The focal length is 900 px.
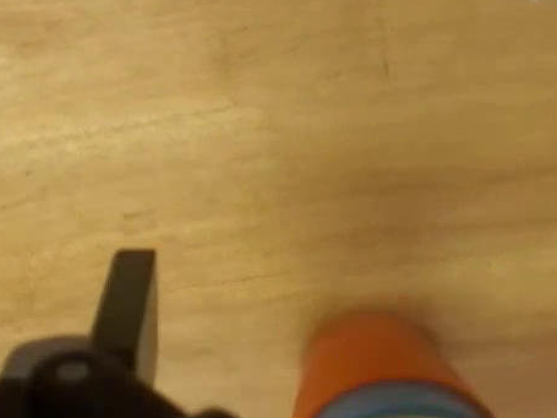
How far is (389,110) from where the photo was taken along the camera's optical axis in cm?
35.7

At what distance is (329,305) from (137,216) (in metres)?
0.088

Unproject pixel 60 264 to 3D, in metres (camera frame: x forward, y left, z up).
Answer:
(0.371, 0.091, -0.023)

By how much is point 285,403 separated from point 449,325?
77mm

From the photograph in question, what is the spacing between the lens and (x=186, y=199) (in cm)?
36.5

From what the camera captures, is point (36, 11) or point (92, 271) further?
point (92, 271)

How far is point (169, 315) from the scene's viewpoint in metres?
0.378

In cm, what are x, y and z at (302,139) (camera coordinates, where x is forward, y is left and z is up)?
(36.0, -0.9, 2.8)

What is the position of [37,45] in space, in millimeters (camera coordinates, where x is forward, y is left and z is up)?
(348, 96, 64)

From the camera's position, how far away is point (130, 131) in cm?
35.7

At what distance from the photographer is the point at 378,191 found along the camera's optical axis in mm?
366

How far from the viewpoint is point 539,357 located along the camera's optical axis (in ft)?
1.262

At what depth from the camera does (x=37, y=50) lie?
0.349 m

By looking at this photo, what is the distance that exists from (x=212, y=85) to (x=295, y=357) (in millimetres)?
120

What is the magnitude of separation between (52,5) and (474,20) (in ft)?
0.538

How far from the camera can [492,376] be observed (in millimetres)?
387

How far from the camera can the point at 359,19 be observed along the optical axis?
13.70 inches

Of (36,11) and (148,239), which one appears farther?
(148,239)

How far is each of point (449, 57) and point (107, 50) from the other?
0.440ft

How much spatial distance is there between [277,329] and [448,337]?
7.1cm
